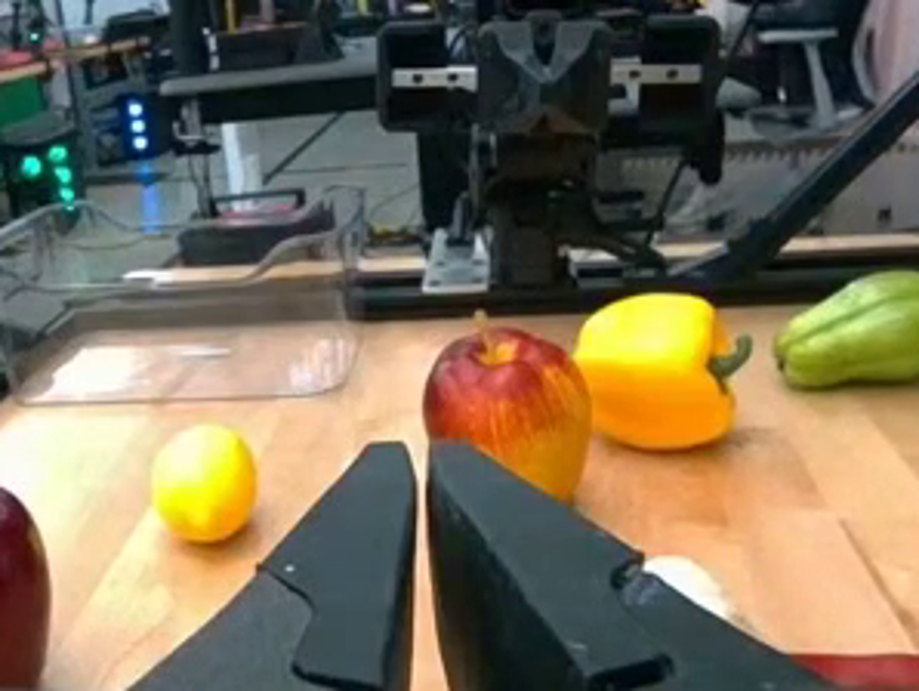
Before I pick it up, is the lemon wider than 100 mm?
=> no
Estimate how far from the lens the lemon is. Give it in millimetres. Answer in a sentence.
=> The camera is 465 mm from the lemon.
